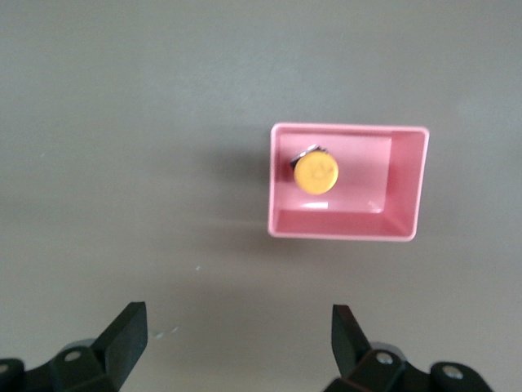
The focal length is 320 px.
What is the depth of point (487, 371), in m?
0.417
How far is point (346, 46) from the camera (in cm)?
33.7
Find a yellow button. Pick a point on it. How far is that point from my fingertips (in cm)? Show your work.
Where the fingertips would meet: at (242, 312), depth ≈ 16.4 cm
Yellow button: at (314, 173), depth ≈ 28.6 cm
Ahead = object depth - fingertip depth = 28.6 - 16.4 = 12.2 cm
Right of the fingertips ≈ 5.7 cm
Down from the fingertips ≈ -8.1 cm
Total distance = sqrt(ahead^2 + right^2 + down^2) = sqrt(12.2^2 + 5.7^2 + (-8.1)^2) = 15.7 cm
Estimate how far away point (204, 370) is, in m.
0.429
